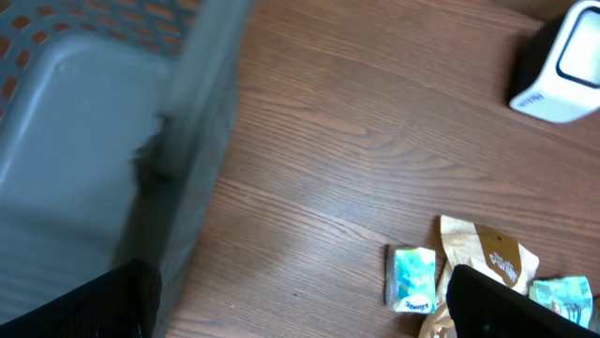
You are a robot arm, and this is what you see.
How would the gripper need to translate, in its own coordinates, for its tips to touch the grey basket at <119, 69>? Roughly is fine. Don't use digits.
left: two hundred twelve millimetres, up: twenty-two millimetres and forward: two hundred ninety-six millimetres
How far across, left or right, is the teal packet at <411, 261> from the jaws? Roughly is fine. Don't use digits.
right: one hundred twenty-seven millimetres
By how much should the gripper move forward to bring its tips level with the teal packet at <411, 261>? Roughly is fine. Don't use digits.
one hundred ninety-nine millimetres
